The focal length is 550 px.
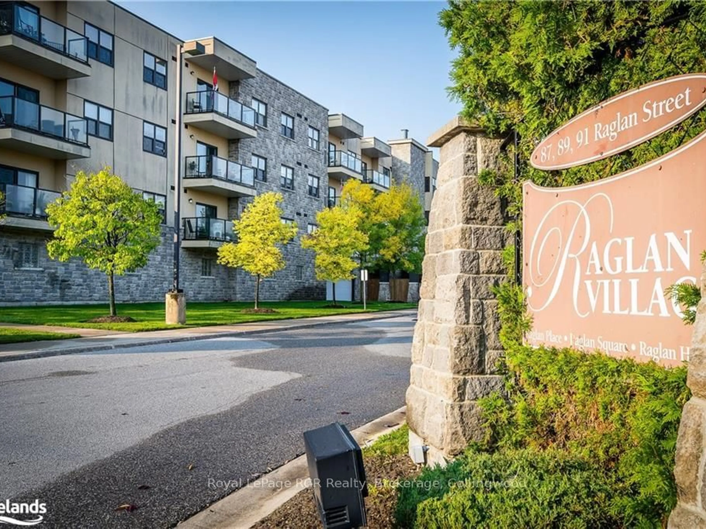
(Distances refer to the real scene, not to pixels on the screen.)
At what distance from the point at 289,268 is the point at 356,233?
806cm

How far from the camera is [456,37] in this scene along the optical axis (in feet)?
14.0

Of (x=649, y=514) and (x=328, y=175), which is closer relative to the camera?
(x=649, y=514)

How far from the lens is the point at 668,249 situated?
9.72 feet

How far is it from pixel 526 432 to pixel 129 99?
91.3ft

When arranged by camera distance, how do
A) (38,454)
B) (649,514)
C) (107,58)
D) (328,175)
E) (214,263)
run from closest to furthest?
(649,514) → (38,454) → (107,58) → (214,263) → (328,175)

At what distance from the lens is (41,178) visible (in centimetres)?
2312

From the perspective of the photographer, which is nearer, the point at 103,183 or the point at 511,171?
the point at 511,171

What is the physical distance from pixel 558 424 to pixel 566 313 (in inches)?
29.6

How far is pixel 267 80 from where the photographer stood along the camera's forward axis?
119 ft

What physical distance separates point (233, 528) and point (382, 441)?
1.86 meters

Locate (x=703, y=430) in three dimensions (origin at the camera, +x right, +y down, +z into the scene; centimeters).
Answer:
(149, 71, 229)

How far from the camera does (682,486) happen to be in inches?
93.4

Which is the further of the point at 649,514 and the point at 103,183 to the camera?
the point at 103,183

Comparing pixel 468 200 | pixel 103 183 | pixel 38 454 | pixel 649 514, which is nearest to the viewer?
pixel 649 514

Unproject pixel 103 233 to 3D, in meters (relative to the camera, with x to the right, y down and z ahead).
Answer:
(-8.24, -1.01, 18.27)

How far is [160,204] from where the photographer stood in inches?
843

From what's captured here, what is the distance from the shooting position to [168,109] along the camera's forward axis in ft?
96.5

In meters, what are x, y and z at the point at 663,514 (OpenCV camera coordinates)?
(1.68, 1.35, 2.92)

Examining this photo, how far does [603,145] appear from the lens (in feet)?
11.3

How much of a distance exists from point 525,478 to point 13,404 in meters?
6.88

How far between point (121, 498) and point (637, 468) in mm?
3615

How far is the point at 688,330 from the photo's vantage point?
2.86 m
